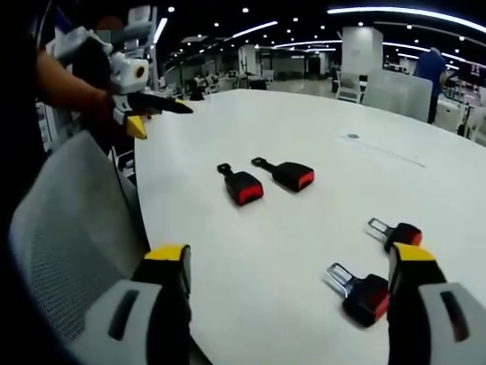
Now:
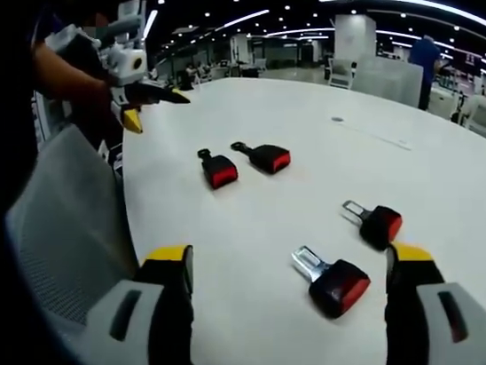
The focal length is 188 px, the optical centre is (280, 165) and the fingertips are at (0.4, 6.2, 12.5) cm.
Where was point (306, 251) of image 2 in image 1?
[338, 268]
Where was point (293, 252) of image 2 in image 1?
[326, 269]
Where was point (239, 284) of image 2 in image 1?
[274, 300]
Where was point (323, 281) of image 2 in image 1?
[356, 295]
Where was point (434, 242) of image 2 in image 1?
[449, 254]
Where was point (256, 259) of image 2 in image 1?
[289, 276]
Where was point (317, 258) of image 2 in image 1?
[348, 274]
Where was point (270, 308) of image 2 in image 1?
[306, 322]
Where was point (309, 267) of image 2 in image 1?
[341, 283]
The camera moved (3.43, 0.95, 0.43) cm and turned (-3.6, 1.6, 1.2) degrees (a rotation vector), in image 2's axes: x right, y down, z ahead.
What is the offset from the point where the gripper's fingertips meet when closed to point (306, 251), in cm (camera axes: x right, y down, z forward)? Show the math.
In image 1: (338, 268)
Lens distortion: too large to triangulate
Estimated depth: about 19.1 cm
Right of the camera: about 2.8 cm
Down from the camera: about 9.5 cm
From the fingertips = (right, down, depth) - fingertips = (2.8, 9.5, 19.1) - (0.4, 6.2, 12.5) = (2.4, 3.3, 6.6) cm
Is that point where the fingertips would close? no
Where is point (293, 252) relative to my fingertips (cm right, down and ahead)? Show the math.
In image 1: (326, 269)
Lens distortion: too large to triangulate
Estimated depth: about 19.5 cm
Right of the camera: about 1.5 cm
Down from the camera: about 9.8 cm
From the fingertips = (right, down, depth) - fingertips = (1.5, 9.8, 19.5) - (0.4, 6.2, 12.5) = (1.1, 3.6, 7.0) cm
Is that point where the fingertips would close? no
